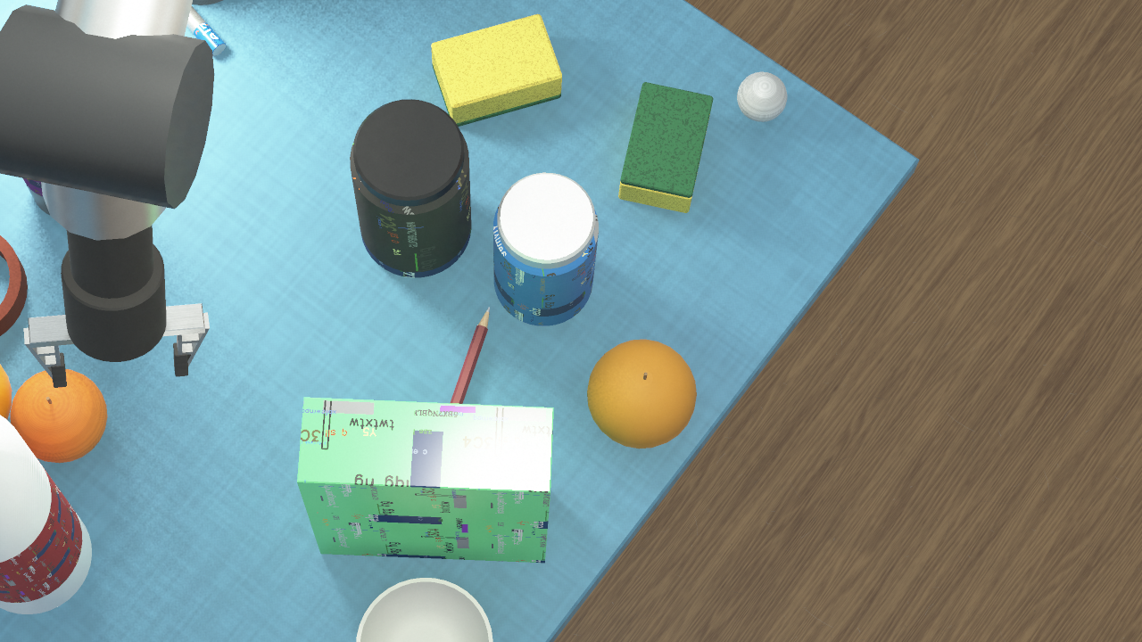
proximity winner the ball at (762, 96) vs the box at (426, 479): the box
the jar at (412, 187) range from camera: 1.56 m
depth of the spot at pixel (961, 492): 2.52 m
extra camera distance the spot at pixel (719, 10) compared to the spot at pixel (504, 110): 0.98 m
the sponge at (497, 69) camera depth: 1.72 m
